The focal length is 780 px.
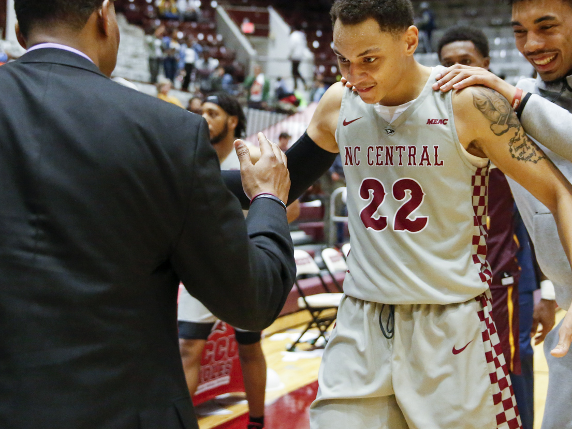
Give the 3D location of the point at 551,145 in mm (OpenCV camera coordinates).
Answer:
(698, -182, 2060)

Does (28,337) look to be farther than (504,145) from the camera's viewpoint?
No

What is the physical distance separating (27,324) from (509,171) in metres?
1.41

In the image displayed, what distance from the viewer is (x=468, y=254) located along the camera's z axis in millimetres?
2295

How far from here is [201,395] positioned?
17.3 ft

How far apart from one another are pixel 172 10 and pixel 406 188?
67.7 feet

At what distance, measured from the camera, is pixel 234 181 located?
2.45 meters

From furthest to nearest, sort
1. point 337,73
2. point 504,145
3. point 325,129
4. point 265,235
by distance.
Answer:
point 337,73 → point 325,129 → point 504,145 → point 265,235

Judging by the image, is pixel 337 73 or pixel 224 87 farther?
pixel 337 73

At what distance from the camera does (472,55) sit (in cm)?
408

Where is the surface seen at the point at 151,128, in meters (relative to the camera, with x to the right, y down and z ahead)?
(-0.25, -0.16, 1.42)

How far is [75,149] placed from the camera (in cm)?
137

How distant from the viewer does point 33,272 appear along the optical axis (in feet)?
4.40

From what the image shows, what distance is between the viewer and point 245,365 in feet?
14.6

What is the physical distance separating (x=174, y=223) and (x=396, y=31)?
115 cm

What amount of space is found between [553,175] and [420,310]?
53cm

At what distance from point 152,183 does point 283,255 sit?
0.33m

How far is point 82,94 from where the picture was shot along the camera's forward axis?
1.42 m

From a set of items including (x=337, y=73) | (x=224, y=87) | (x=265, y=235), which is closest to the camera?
(x=265, y=235)

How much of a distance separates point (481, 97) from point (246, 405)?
382cm

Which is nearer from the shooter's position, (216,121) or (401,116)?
(401,116)

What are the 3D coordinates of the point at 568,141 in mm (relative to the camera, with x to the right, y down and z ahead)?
(722, -189, 2003)

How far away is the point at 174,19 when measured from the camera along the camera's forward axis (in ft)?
71.7
